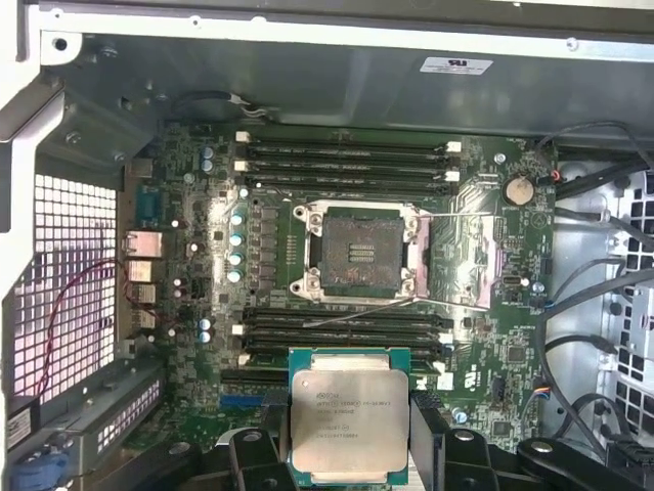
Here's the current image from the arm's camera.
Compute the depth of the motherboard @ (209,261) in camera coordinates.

12 inches.

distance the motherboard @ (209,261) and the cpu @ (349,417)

8 inches.

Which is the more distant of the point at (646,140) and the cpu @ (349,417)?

The point at (646,140).

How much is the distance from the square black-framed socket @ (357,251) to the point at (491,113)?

5 inches.

